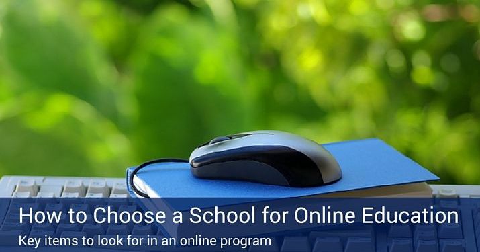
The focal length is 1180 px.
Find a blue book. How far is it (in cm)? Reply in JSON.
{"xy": [231, 193], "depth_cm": 77.2}
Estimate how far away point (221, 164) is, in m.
0.80
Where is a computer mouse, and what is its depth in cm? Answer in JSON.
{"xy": [266, 160], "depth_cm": 78.8}
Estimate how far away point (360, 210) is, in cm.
78.0
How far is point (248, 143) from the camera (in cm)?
80.2
